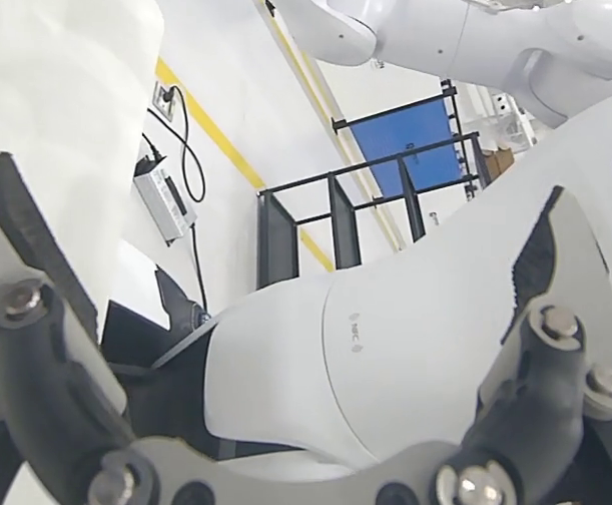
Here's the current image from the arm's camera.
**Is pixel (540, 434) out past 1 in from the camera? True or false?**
True.

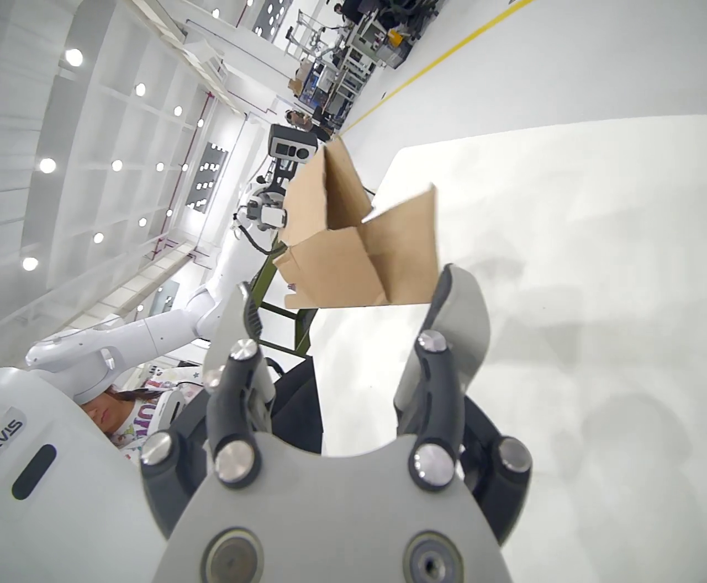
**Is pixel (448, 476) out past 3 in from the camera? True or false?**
False.

